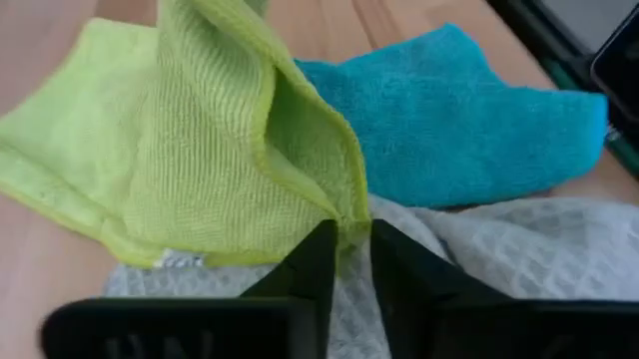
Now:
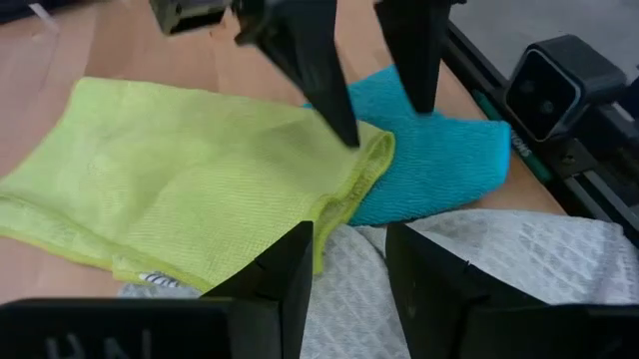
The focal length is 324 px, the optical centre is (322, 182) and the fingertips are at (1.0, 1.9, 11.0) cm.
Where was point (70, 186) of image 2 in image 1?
[68, 141]
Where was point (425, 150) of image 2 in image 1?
[491, 123]
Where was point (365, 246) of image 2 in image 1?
[425, 232]
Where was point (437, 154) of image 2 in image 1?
[507, 128]
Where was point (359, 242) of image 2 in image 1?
[417, 226]
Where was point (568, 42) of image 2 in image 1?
out of view
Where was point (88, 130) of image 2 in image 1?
[93, 75]
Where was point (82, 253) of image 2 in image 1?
[71, 218]
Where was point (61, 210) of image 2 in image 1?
[54, 168]
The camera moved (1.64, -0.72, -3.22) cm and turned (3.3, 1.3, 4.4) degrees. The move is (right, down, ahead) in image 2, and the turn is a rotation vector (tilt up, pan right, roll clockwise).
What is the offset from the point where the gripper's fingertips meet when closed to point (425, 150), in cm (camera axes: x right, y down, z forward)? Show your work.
Match in image 1: (491, 123)
Lens distortion: small
Corrected for the turn = (491, 123) rotated by (-3.3, -1.3, -4.4) degrees = (476, 130)
Disparity in x = 476 - 425 = 51 px
Pixels from centre = 476 - 322 = 154 px
Depth = (focal length × move right - pixels from centre × move ahead) / disparity = (324 × 1.64 - 154 × (-3.22)) / 51 = (531.36 - (-495.88)) / 51 = 1027.24 / 51 = 20.1 cm
Right of the camera = (x - centre x) × depth / focal length = (425 - 322) × 20.1 / 324 = 6.4 cm
Down from the camera = (y - centre y) × depth / focal length = (150 - 182) × 20.1 / 324 = -2.0 cm
Offset = (right, down, depth) - fingertips = (6.4, -2.0, 20.1) - (1.0, 1.9, 11.0) = (5.4, -3.9, 9.1) cm
Between the fingers? no
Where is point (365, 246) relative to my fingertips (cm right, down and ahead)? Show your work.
Match in image 1: (425, 232)
Lens distortion: small
Corrected for the turn = (425, 232) rotated by (-3.3, -1.3, -4.4) degrees = (422, 243)
Disparity in x = 422 - 365 = 57 px
Pixels from centre = 422 - 322 = 100 px
Depth = (focal length × move right - pixels from centre × move ahead) / disparity = (324 × 1.64 - 100 × (-3.22)) / 57 = (531.36 - (-322)) / 57 = 853.36 / 57 = 15.0 cm
Right of the camera = (x - centre x) × depth / focal length = (365 - 322) × 15.0 / 324 = 2.0 cm
Down from the camera = (y - centre y) × depth / focal length = (246 - 182) × 15.0 / 324 = 3.0 cm
Offset = (right, down, depth) - fingertips = (2.0, 3.0, 15.0) - (1.0, 1.9, 11.0) = (1.0, 1.1, 4.0) cm
Between the fingers? no
